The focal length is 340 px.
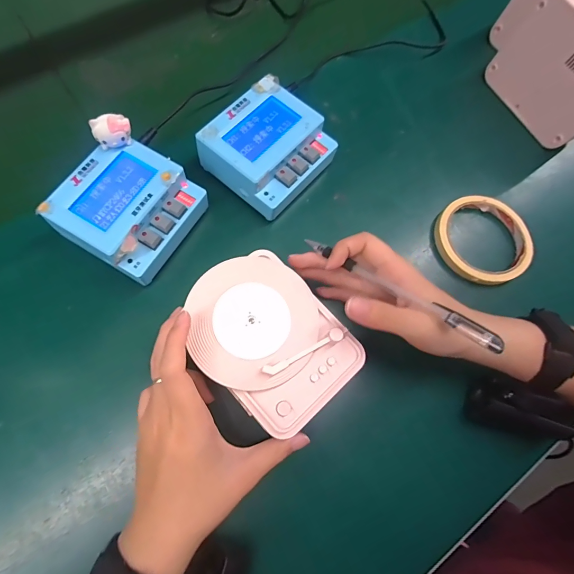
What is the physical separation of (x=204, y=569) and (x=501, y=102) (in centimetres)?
54.6

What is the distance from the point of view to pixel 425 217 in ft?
1.204

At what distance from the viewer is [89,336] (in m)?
0.298

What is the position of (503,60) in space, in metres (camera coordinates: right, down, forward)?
(0.242, -0.255, 0.406)

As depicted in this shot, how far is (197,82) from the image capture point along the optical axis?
399mm

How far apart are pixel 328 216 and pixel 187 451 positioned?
245mm

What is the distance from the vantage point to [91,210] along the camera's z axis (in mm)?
277

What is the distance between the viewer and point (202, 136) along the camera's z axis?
1.010 ft

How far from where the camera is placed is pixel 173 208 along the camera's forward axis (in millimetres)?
296

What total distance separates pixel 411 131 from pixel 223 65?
0.773 ft

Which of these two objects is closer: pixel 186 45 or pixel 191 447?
pixel 191 447

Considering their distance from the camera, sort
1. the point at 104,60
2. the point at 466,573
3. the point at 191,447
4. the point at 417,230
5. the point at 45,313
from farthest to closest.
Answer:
the point at 104,60 → the point at 417,230 → the point at 45,313 → the point at 466,573 → the point at 191,447

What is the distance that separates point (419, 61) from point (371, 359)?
36.6cm

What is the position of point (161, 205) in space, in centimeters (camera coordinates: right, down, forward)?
(-11.0, -7.0, 29.2)

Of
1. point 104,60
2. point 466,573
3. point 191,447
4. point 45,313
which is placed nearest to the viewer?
point 191,447

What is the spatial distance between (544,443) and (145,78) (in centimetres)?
53.5

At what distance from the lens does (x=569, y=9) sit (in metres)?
0.343

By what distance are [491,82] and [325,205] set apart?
0.888 ft

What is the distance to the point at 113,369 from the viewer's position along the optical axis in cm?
28.9

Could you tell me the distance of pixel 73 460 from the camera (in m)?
0.255

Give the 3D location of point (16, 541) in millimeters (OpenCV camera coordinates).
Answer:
(-196, 184, 233)

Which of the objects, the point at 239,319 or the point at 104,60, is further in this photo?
the point at 104,60

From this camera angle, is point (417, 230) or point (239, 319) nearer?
point (239, 319)
